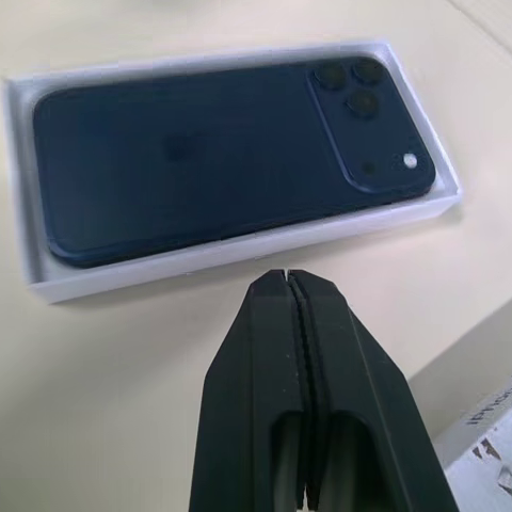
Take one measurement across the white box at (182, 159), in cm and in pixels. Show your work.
Physical size ~ 17.8 cm
Edges: (13, 194), (422, 112)
Size in the image = sqrt((422 - 13)**2 + (194 - 112)**2) = 417 px
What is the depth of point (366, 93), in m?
0.180
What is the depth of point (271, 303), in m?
0.076
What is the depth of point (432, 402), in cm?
15.6
